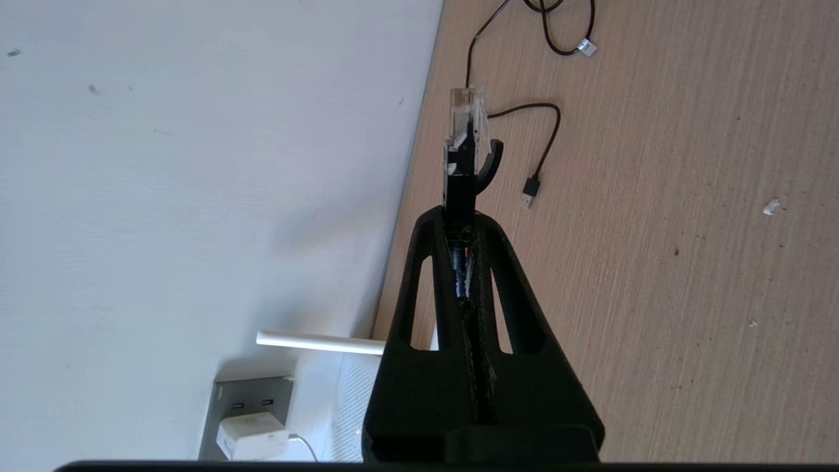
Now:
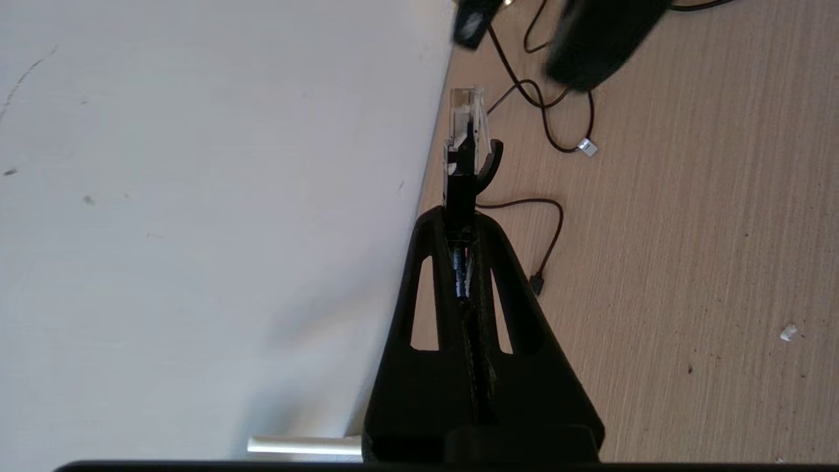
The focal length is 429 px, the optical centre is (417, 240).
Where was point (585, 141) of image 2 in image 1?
[584, 42]
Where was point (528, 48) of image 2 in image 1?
out of view
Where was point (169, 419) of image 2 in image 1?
[182, 310]
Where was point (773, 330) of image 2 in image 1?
[757, 206]
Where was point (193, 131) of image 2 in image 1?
[190, 26]
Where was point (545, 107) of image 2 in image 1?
[546, 11]
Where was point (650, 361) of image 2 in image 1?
[639, 248]
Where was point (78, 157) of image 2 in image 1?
[78, 44]
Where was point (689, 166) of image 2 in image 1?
[687, 57]
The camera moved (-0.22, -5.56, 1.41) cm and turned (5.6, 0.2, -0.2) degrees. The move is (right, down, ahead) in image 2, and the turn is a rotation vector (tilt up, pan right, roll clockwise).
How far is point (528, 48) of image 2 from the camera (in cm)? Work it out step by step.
In image 1: out of view, so can't triangulate
Depth ≈ 50.5 cm
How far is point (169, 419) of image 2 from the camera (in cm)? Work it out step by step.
In image 1: (182, 310)
Lens distortion: small
Corrected for the turn = (182, 310) rotated by (-5.6, -0.2, 0.2) degrees = (175, 353)
Parallax in y = 353 - 419 = -66 px
Pixels from centre = 353 - 240 = 113 px
Depth = (focal length * move down - pixels from centre * move ahead) / parallax = (429 * (-5.56) - 113 * 1.41) / (-66) = (-2385.24 - 159.33) / (-66) = -2544.57 / (-66) = 38.6 cm
